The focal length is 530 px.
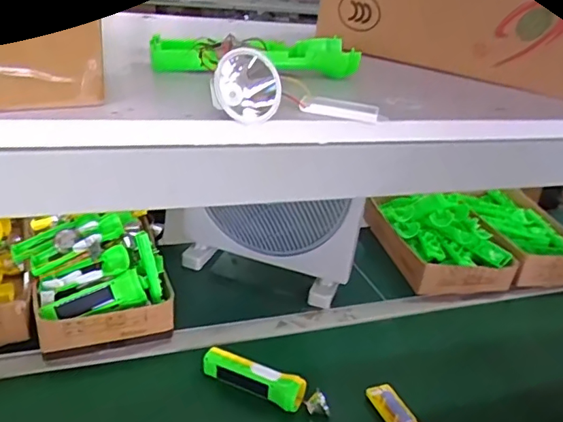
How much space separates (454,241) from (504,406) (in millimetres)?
354

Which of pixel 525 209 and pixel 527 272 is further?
pixel 525 209

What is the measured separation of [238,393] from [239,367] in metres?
0.04

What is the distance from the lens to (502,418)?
106.2 cm

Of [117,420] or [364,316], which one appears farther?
[364,316]

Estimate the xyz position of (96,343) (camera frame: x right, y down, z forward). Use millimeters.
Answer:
(-291, 208, 837)

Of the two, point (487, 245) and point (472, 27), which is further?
point (487, 245)

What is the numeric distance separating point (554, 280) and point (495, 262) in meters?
0.19

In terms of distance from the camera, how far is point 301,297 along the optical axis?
1064 millimetres

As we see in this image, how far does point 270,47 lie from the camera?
439 mm

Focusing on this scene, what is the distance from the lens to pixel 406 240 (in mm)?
1188

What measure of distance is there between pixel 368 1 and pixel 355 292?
0.74 m

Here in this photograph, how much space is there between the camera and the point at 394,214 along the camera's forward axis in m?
1.25

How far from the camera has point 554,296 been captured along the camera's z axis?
116.9 centimetres

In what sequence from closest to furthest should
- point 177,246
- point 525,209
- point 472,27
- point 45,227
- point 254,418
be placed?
point 472,27
point 254,418
point 45,227
point 177,246
point 525,209

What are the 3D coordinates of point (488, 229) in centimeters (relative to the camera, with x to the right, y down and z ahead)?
(48.6, 4.2, 124.8)

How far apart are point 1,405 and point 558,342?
1.22m

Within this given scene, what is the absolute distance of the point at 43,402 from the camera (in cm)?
85.2

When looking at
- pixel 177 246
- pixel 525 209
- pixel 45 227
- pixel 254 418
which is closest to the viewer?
pixel 254 418

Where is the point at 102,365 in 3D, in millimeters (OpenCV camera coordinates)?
(-295, 255, 878)

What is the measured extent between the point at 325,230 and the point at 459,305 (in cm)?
34.5

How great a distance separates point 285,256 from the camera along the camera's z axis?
1.08 meters

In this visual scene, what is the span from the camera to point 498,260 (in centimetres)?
117.2
